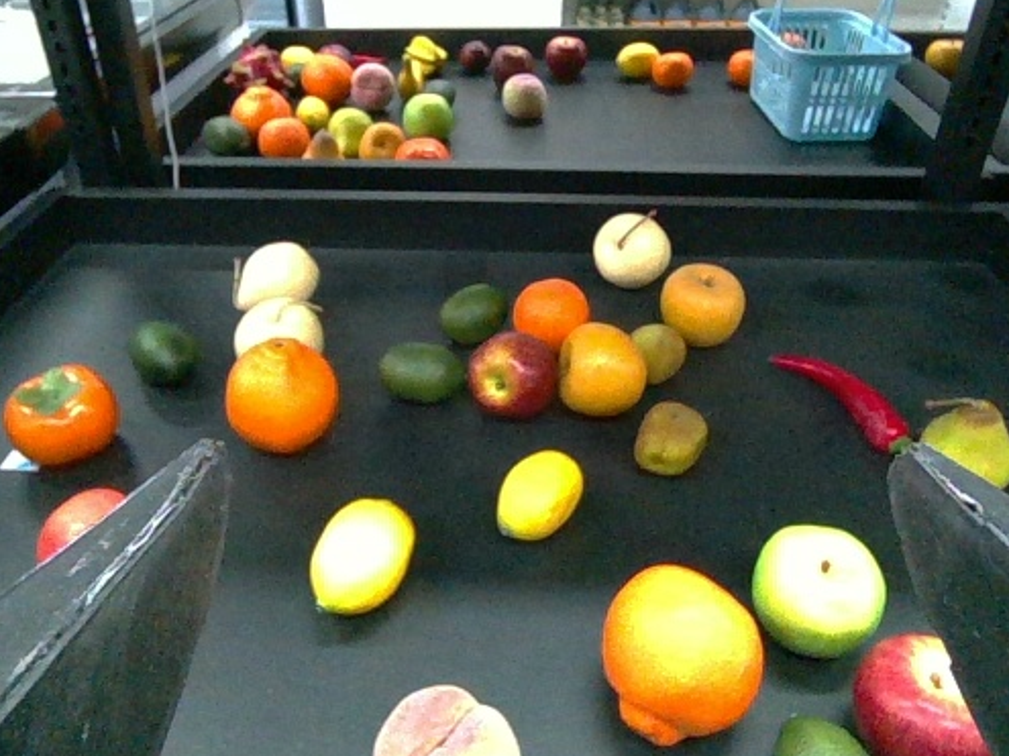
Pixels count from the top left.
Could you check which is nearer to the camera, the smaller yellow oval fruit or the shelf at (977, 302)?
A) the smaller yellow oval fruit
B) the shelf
A)
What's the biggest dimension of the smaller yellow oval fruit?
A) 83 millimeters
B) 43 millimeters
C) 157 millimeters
A)
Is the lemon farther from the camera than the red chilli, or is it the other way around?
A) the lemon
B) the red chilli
B)
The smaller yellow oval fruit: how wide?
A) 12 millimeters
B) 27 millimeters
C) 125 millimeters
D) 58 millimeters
D)
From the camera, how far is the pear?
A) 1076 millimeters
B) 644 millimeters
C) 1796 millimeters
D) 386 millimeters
B)
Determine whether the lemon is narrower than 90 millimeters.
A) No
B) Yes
B)
